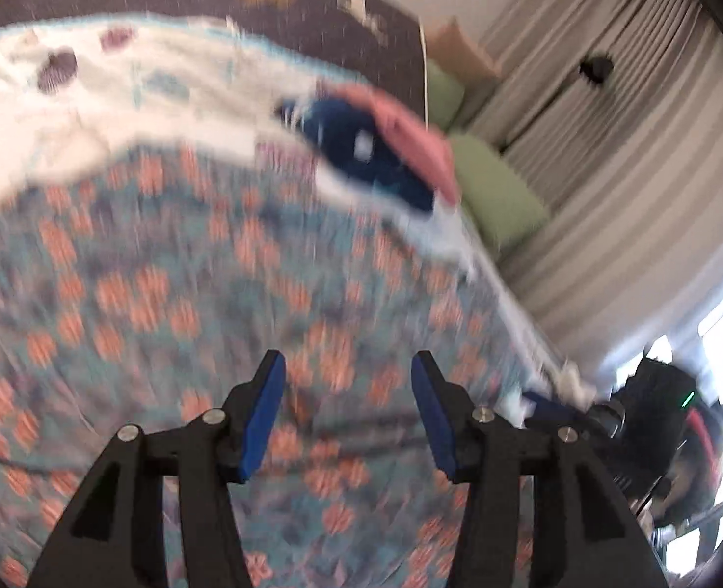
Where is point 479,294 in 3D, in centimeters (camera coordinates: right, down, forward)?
(15.2, 0.1, 36.4)

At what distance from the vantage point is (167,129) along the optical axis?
24.6 centimetres

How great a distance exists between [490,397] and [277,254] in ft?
0.762

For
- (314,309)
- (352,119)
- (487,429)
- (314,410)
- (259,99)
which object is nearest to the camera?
(487,429)

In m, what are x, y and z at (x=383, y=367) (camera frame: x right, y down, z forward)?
(0.016, 0.051, 0.205)

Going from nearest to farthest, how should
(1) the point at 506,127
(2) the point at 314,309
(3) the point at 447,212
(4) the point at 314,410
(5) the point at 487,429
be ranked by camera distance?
(5) the point at 487,429 < (4) the point at 314,410 < (2) the point at 314,309 < (3) the point at 447,212 < (1) the point at 506,127

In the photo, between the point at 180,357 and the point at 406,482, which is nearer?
the point at 180,357

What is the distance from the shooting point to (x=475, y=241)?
0.759m

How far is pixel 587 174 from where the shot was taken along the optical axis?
88.7cm

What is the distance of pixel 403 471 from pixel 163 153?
0.313m

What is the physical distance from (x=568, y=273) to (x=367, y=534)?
1.245 meters

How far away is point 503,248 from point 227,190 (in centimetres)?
97.6

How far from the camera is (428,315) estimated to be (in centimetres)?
27.9

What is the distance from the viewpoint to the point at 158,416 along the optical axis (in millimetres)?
108

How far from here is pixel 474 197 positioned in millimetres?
996

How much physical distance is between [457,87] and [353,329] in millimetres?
1381

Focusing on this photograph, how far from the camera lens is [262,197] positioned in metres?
0.235

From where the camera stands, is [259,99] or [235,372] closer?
[235,372]

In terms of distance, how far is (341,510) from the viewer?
0.129m

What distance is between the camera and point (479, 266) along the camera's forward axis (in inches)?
24.66

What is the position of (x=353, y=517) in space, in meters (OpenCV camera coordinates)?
(-0.003, 0.120, 0.129)

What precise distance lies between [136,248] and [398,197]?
13.32 inches

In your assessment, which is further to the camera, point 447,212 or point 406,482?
point 447,212
